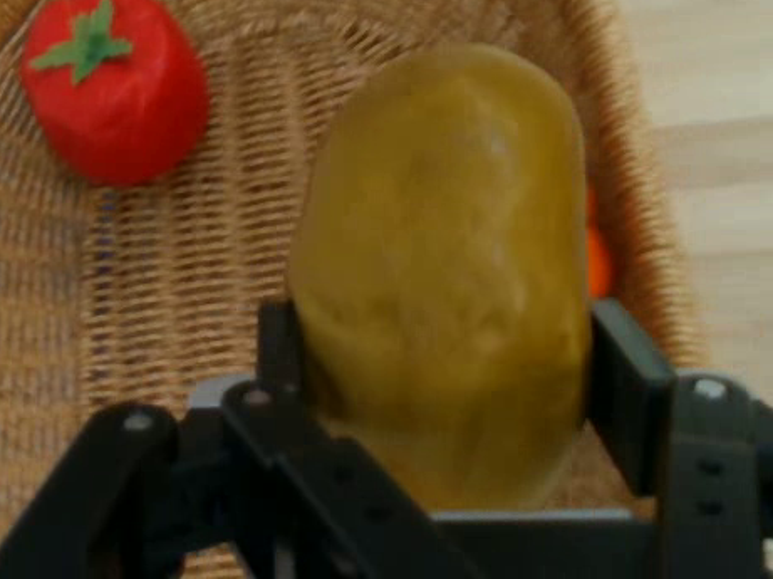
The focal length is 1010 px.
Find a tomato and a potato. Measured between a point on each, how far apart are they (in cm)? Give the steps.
Tomato: pixel (116, 86), depth ≈ 36.5 cm
Potato: pixel (441, 277), depth ≈ 15.8 cm
Gap across the image ≈ 9.2 cm
Depth gap = 36.5 - 15.8 = 20.7 cm
Total distance = sqrt(gap across the image^2 + depth gap^2) = sqrt(9.2^2 + 20.7^2) = 22.7 cm
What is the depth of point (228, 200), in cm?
40.5
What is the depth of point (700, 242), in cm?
35.0
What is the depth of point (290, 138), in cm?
40.5
